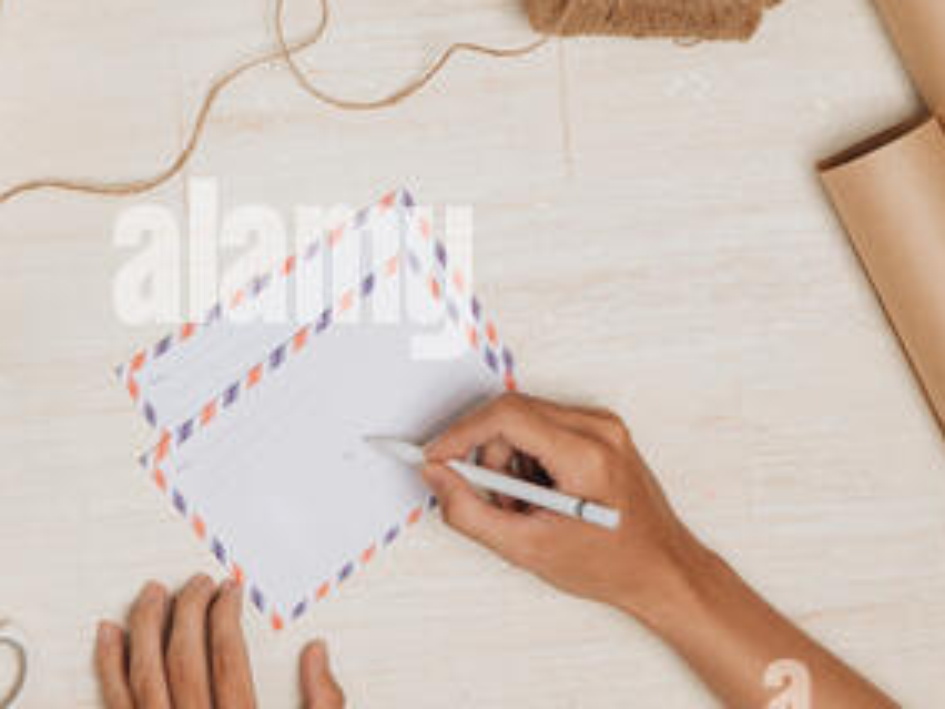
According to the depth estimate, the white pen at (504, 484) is 782 millimetres from the camera.
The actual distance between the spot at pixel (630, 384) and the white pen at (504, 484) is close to 102 millimetres.
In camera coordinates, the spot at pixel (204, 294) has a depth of 818 millimetres.
